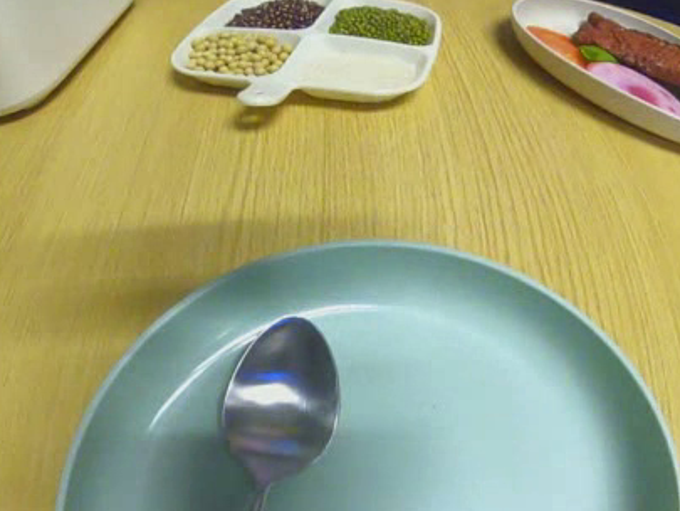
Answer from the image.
1. How far away does the spot at pixel (439, 27) sit from the point where this was shot?
(A) 21cm
(B) 34cm
B
2. Estimate depth: the pale green plate seen at (486, 510).
(A) 8cm
(B) 69cm
(C) 33cm
(D) 16cm
D
3. camera to the spot at pixel (210, 335) distance pls
(A) 10cm
(B) 19cm
B
4. what is distance between the pale green plate seen at (486, 510) and the spoon seen at (249, 510)
(A) 37cm
(B) 4cm
(C) 8cm
(D) 17cm
C
